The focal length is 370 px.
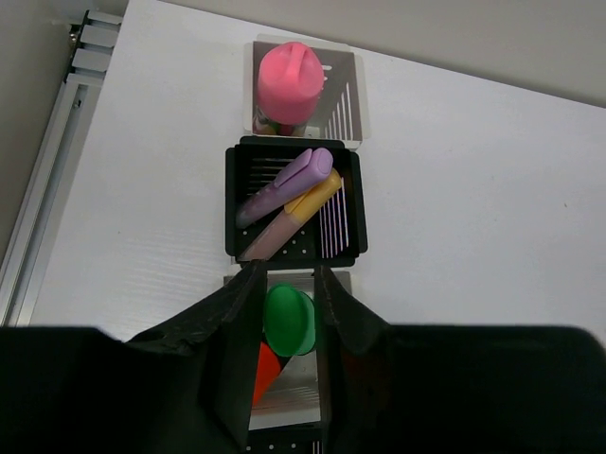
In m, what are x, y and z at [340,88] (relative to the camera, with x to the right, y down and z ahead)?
(0.030, -0.113, 0.295)

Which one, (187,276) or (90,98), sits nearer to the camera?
(187,276)

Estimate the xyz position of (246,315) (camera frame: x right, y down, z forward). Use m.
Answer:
(-0.017, 0.025, 0.109)

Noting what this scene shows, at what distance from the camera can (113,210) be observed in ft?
1.011

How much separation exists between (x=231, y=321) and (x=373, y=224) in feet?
0.915

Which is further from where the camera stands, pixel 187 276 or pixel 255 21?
pixel 255 21

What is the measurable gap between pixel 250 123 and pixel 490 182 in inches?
11.07

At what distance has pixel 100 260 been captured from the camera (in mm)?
295

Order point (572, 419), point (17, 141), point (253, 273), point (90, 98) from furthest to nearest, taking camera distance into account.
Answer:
point (90, 98) > point (17, 141) > point (253, 273) > point (572, 419)

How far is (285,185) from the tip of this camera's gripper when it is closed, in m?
0.114

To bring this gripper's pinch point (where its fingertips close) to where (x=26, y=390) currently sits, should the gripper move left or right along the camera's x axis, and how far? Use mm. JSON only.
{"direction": "left", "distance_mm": 17}

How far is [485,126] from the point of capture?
16.30 inches

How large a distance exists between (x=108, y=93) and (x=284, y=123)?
0.631 feet

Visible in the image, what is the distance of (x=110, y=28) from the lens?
1.216ft

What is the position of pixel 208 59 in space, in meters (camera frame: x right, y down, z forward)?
(-0.093, -0.170, 0.366)

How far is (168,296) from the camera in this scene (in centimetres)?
29.8

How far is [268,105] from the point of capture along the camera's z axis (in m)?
0.240

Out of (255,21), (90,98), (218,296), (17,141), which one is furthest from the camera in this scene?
(255,21)

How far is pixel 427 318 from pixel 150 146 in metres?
0.294

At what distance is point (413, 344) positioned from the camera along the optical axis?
0.110ft

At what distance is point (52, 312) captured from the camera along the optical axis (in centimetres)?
27.8

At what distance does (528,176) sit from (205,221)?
34.8cm

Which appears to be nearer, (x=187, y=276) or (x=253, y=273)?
(x=253, y=273)

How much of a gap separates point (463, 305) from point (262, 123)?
24.7 cm

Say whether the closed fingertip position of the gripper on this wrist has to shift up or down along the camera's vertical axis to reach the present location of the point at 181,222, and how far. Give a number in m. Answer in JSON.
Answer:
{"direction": "up", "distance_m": 0.023}

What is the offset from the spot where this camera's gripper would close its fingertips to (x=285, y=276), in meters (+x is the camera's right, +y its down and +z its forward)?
(-0.005, 0.011, 0.077)

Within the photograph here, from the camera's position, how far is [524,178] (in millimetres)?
405
